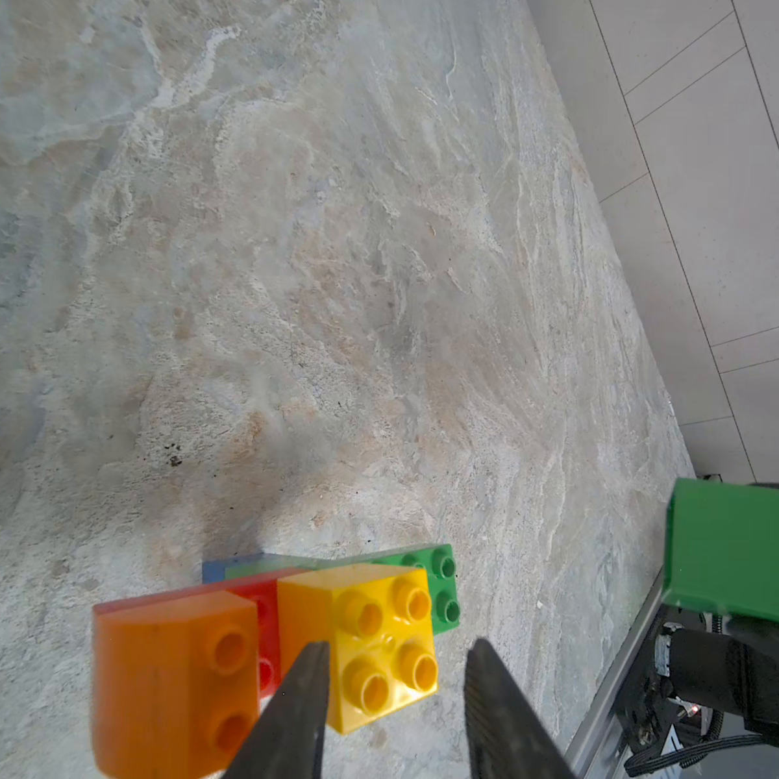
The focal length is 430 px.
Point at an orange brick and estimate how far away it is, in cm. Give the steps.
Location: (176, 688)
Opposite edges: (93, 685), (258, 685)
Apparent span = 258 - 93 = 165 px
Real span ≈ 3.9 cm
Distance = focal length * real span / apparent span = 430 * 3.9 / 165 = 10.2 cm
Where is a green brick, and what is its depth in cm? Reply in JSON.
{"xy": [739, 531], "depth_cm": 12.0}
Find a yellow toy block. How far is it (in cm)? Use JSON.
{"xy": [358, 607], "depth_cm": 10.9}
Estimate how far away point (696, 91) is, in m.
0.513
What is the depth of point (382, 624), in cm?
11.2
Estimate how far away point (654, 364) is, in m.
0.590
